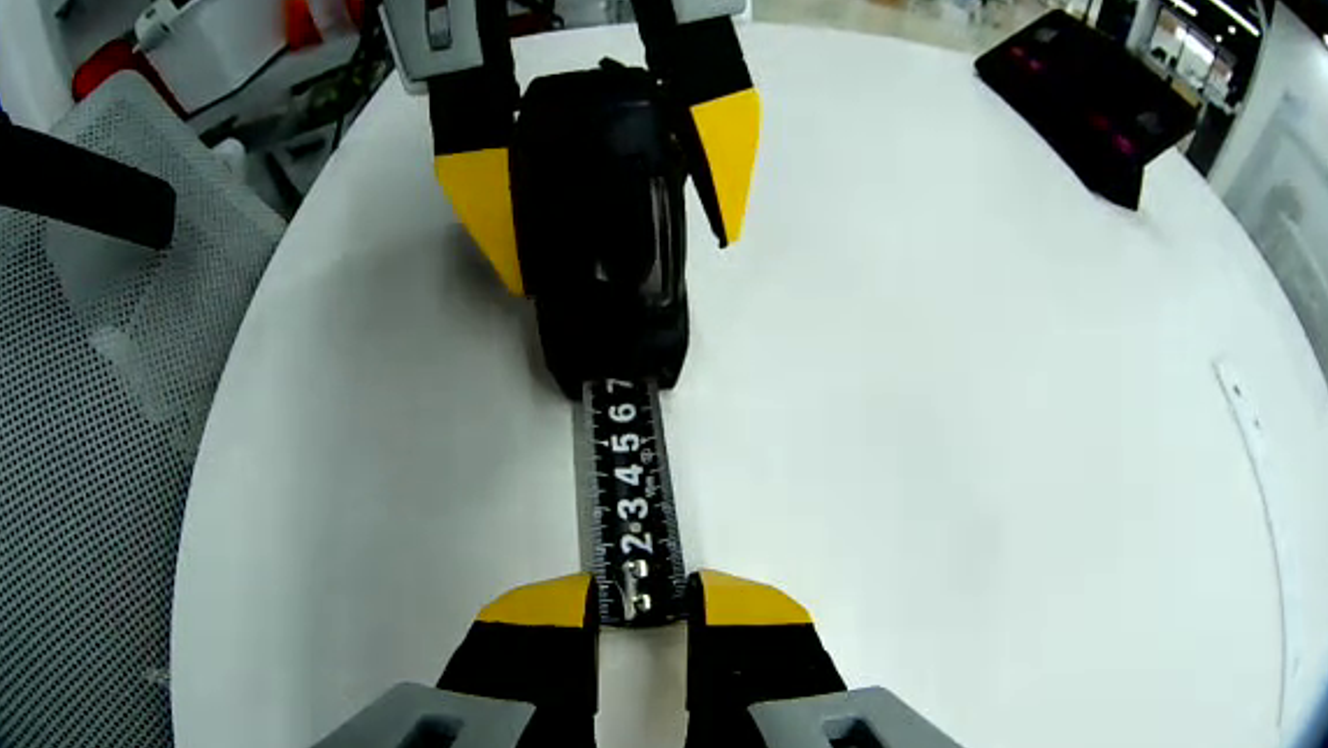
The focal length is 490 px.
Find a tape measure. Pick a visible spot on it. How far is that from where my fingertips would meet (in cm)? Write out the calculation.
Where the fingertips would meet: at (659, 555), depth ≈ 12.5 cm
Tape measure: at (630, 528), depth ≈ 12.3 cm
Forward = object depth - fingertip depth = 12.3 - 12.5 = -0.2 cm
Right of the fingertips ≈ -0.8 cm
Down from the fingertips ≈ -0.9 cm
Distance = sqrt(forward^2 + right^2 + down^2) = sqrt((-0.2)^2 + (-0.8)^2 + (-0.9)^2) = 1.2 cm
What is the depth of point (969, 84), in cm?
35.2
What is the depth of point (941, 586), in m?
0.12
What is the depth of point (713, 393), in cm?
16.6
